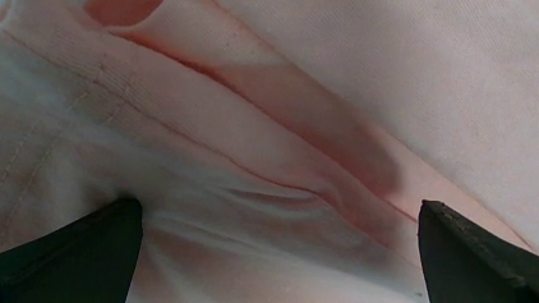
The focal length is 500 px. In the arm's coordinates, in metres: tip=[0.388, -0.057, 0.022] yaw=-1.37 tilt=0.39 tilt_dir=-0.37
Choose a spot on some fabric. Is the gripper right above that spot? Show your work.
Fabric: at (334, 35)
Where the gripper would land: (274, 205)
Gap right in the image: about 0.018 m
Gap up in the image: about 0.049 m
Image right, in the arm's axes = (cos(yaw), sin(yaw)) = (cos(-1.37), sin(-1.37)) = (0.199, -0.980)
Image up, in the arm's axes = (-sin(yaw), cos(yaw)) = (0.980, 0.199)
Move = gap right * image right + gap up * image up = 0.018 * (0.199, -0.980) + 0.049 * (0.980, 0.199) = (0.052, -0.008) m
New position = tip + move = (0.388, -0.057) + (0.052, -0.008) = (0.440, -0.065) m
Distance to move = sqrt(0.052^2 + (-0.008)^2) = 0.053 m
Lined up (within 0.02 m)? 0.053 >= 0.02, so no
